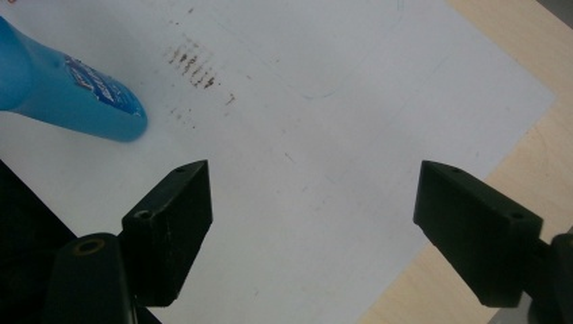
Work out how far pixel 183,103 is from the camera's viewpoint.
Approximately 34.9 centimetres.
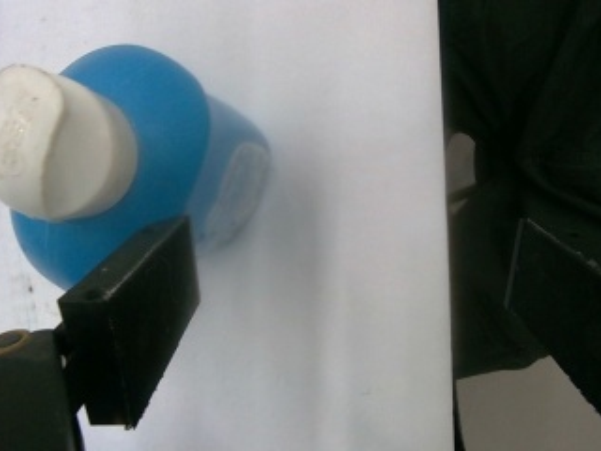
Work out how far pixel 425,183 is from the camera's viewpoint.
Approximately 27.6 centimetres.
